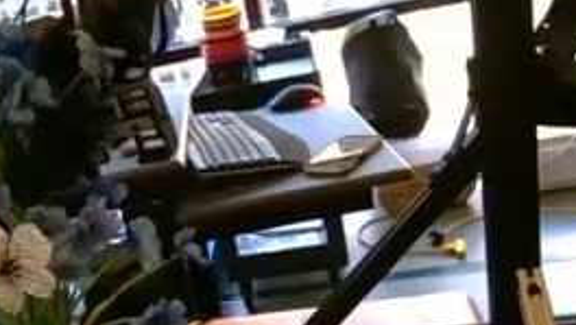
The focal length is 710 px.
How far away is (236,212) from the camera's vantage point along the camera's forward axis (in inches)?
42.46

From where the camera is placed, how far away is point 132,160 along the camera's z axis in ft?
1.64

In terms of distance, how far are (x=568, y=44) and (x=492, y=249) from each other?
0.17 meters

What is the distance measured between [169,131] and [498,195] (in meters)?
0.29

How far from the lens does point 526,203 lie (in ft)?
2.07

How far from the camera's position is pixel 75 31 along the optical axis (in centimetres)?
49.0

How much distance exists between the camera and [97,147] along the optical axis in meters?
0.48

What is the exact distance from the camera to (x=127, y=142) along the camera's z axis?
49.4 cm

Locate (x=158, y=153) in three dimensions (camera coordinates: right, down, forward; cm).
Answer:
(-9.2, -0.6, 49.7)

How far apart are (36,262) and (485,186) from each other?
42.2cm

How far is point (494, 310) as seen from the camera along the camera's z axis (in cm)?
67.0

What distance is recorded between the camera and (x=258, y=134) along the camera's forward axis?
136.2cm

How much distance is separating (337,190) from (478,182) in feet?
1.57

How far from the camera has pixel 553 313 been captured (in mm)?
625

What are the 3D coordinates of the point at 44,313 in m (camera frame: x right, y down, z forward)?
(-0.120, 0.074, 0.332)

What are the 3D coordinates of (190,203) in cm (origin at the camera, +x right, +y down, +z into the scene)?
(-15.4, 6.5, 110.4)
